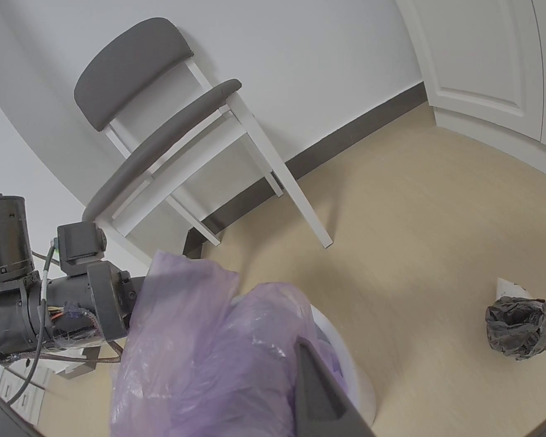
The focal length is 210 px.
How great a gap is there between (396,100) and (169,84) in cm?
88.0

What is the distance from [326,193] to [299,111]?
1.065 feet

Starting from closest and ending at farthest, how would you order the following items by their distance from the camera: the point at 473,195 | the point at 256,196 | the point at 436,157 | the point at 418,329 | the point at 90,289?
1. the point at 90,289
2. the point at 418,329
3. the point at 473,195
4. the point at 436,157
5. the point at 256,196

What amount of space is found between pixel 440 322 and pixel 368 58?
0.883 m

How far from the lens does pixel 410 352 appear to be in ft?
0.902

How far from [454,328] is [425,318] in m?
0.054

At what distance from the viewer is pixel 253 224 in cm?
82.1

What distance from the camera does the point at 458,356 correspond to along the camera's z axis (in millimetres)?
223

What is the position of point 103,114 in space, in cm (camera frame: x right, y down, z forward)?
(-52.3, -32.5, 52.2)

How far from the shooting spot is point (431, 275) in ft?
1.121

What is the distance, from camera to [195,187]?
82.3 cm

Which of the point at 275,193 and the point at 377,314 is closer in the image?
the point at 377,314

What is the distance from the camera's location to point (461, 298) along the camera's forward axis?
0.278 meters

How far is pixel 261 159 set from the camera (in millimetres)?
765

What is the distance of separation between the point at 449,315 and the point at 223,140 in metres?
0.499

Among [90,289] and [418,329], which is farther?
[418,329]

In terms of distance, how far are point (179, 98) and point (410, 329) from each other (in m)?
0.889

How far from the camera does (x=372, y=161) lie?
2.262 ft

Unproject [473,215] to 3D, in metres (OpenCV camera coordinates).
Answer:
(0.442, -0.013, 0.357)

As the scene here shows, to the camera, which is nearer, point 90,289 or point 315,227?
point 90,289

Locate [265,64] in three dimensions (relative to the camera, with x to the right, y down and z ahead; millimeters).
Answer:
(-30, -518, 635)

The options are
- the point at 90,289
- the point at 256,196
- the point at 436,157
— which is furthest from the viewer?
the point at 256,196

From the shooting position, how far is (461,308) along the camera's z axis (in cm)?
26.8
